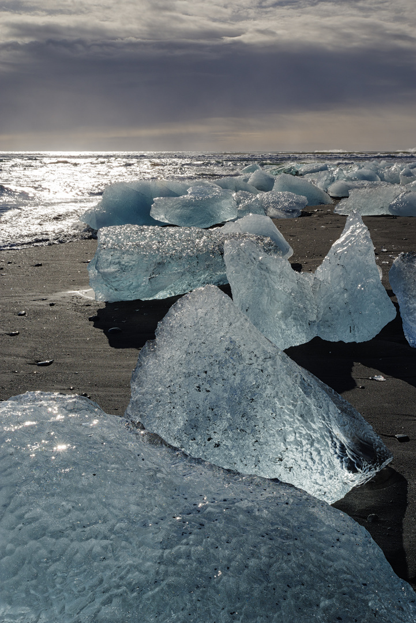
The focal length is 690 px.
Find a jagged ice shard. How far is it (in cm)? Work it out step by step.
Pixel: (247, 402)
Edge pixels: (148, 342), (370, 476)
Size in pixels = √((370 - 148)² + (476 - 342)²) = 259 px
Real size ≈ 80.0 cm
Depth = focal length · real size / size in pixels = 690 · 80.0 / 259 = 213.1 cm
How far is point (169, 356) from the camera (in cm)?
226.3
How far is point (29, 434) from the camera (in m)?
1.74
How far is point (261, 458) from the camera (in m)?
2.02
